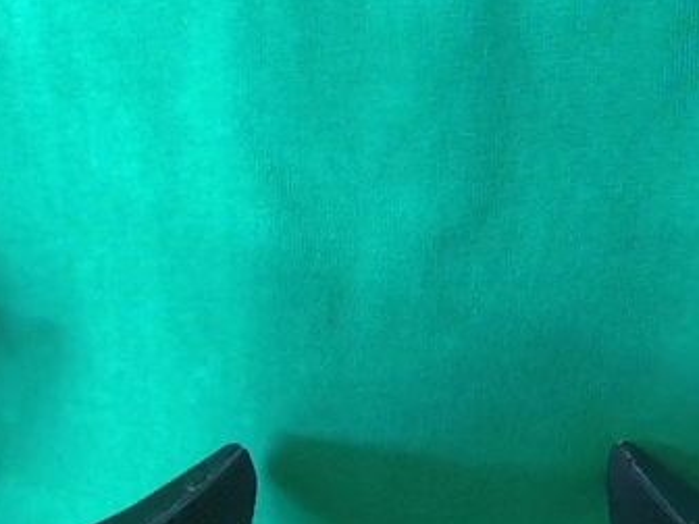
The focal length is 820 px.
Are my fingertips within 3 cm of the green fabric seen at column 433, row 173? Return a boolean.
false
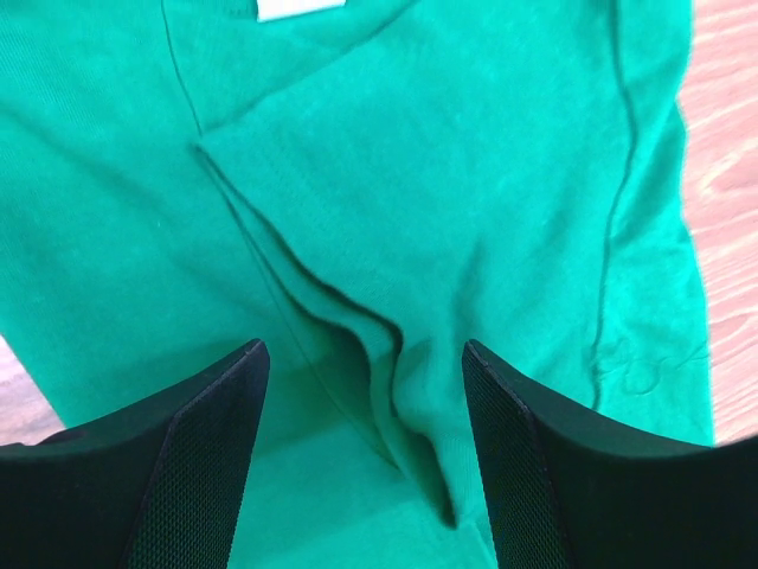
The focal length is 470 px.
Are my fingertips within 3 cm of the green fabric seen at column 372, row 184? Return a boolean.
false
